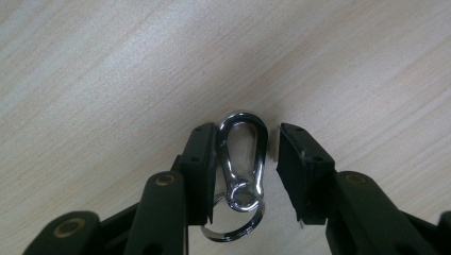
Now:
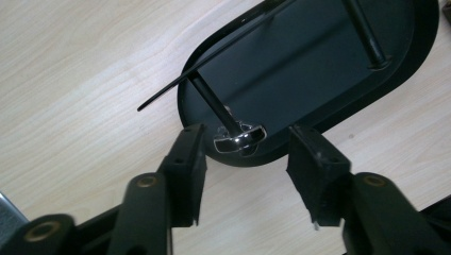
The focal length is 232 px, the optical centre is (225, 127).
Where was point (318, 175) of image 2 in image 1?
on the gripper
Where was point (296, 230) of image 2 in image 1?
[390, 154]
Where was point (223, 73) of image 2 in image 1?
out of view
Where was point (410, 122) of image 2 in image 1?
out of view
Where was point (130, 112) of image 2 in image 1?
out of view
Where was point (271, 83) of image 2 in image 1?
out of view
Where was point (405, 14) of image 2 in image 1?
out of view
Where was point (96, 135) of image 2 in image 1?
out of view
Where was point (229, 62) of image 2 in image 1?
out of view
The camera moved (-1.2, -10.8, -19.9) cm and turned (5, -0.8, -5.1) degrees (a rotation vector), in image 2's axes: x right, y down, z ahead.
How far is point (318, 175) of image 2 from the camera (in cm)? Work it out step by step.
Same point in image 1: it moves with the camera, so can't triangulate
Depth by eye ≈ 7.5 cm
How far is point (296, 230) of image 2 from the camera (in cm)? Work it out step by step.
Same point in image 1: (390, 154)
Lens distortion: small
Without the rotation = (390, 154) rotated by (-5, 0.8, 5.1) degrees = (394, 190)
Parallax in x = 394 − 296 = 98 px
Pixels from centre = 394 − 225 = 169 px
Depth = (focal length × move right − pixels from centre × move ahead) / parallax = (232 × (-1.2) − 169 × (-19.9)) / 98 = (-278.4 − (-3363.1)) / 98 = 3084.7 / 98 = 31.5 cm
